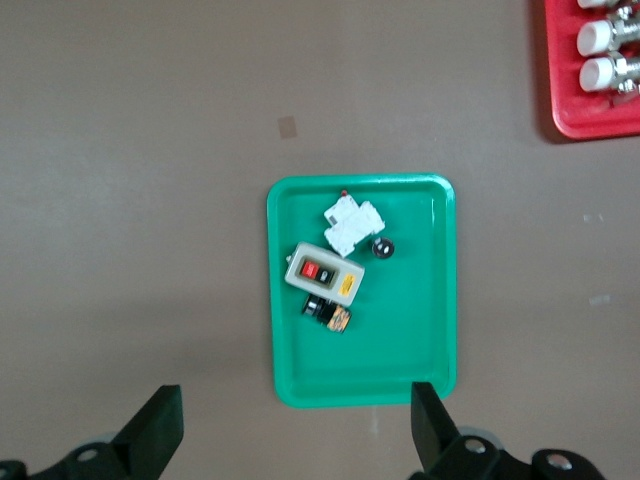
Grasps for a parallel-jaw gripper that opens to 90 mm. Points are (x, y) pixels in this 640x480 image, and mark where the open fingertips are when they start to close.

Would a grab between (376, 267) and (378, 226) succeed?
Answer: Yes

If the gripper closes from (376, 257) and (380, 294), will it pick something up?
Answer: No

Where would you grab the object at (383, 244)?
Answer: [[367, 259], [392, 235]]

